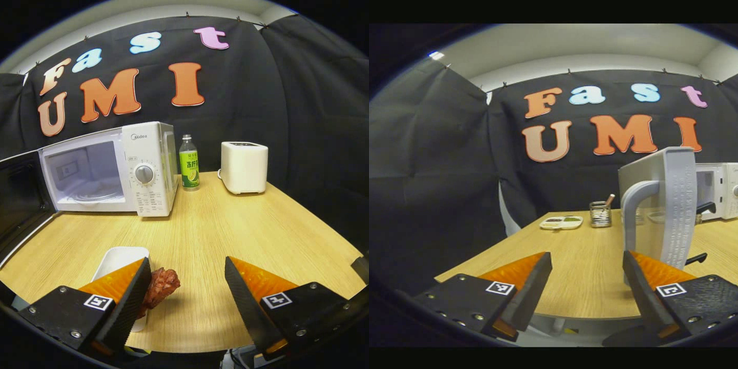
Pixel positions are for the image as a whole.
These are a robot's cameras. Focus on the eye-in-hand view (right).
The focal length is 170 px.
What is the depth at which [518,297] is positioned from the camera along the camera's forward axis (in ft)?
0.231

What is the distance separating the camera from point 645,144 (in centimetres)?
82.1

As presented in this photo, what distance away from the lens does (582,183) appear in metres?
0.990

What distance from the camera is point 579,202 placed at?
39.66 inches

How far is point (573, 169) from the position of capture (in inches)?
39.59

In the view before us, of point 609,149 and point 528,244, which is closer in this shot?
point 528,244

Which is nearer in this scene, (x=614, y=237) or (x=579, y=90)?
(x=614, y=237)

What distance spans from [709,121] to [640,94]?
1.593 ft

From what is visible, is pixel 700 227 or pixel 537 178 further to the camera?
pixel 537 178

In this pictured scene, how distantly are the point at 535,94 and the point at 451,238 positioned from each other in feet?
3.919

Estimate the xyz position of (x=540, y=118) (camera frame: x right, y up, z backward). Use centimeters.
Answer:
(-10.0, 50.8, -107.7)

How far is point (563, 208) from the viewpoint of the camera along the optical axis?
3.448ft

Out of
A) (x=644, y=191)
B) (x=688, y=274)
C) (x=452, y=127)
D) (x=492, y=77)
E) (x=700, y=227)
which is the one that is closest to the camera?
(x=688, y=274)

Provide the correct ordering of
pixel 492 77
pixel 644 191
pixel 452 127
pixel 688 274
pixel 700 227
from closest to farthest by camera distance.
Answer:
pixel 688 274
pixel 644 191
pixel 700 227
pixel 452 127
pixel 492 77

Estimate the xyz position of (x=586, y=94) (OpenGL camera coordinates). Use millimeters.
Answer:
(191, 687, -967)

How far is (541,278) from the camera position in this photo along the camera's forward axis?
0.111 meters

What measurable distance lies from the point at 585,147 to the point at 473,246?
97.1 centimetres

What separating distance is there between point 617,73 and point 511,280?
53.50 inches

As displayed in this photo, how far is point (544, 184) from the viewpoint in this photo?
1080 millimetres

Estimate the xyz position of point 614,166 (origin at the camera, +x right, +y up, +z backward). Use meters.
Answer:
(0.341, 0.117, -0.909)

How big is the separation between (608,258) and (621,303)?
16.3 centimetres

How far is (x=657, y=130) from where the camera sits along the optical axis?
782mm

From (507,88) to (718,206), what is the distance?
156.8 centimetres
